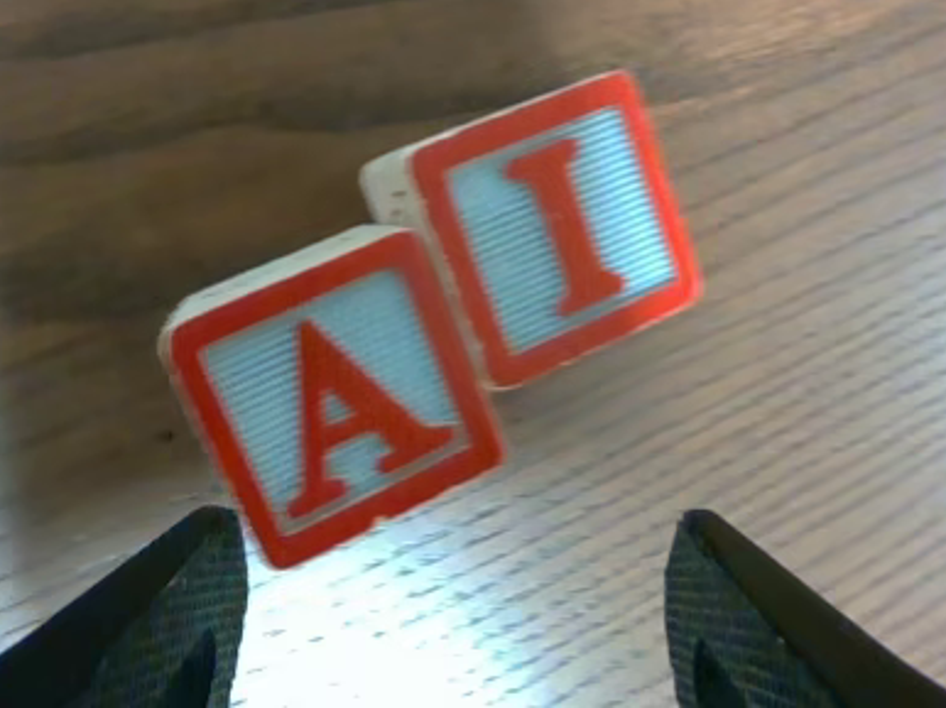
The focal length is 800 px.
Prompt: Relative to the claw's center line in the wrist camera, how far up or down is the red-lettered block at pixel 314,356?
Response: up: 26mm

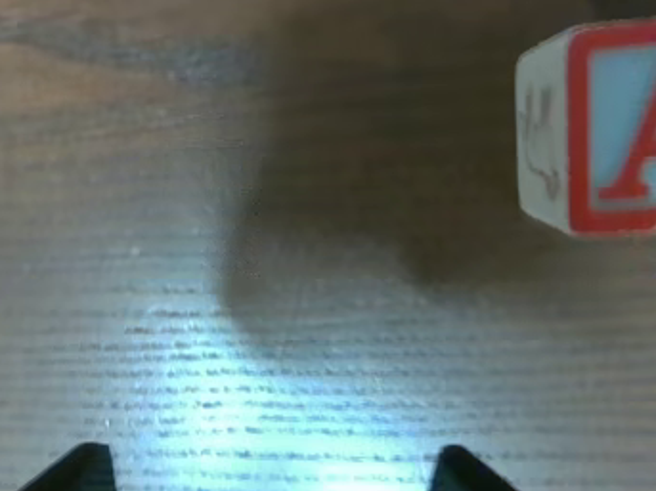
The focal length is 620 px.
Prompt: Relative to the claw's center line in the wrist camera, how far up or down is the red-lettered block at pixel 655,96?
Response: up: 54mm

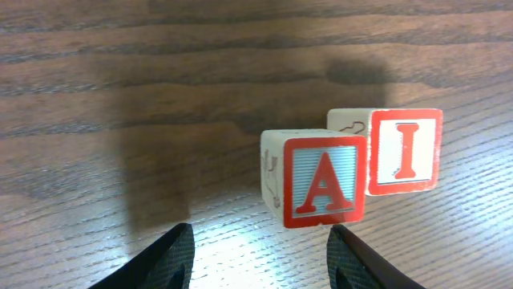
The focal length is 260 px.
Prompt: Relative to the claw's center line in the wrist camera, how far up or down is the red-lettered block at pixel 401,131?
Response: up: 37mm

